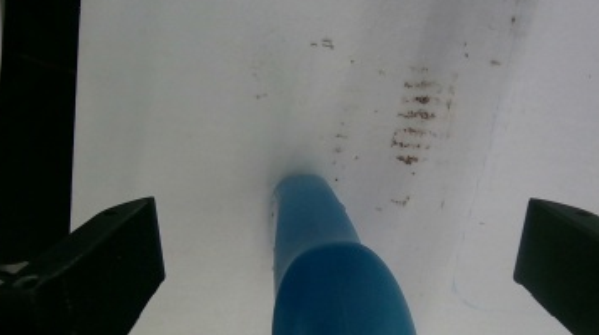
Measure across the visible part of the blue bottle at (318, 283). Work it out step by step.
Real size ≈ 4.3 cm
Edge pixels: (276, 283), (396, 283)
Size in pixels = 396 - 276 = 120 px
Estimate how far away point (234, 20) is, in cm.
24.3
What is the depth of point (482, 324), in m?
0.32
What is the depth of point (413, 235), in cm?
29.2
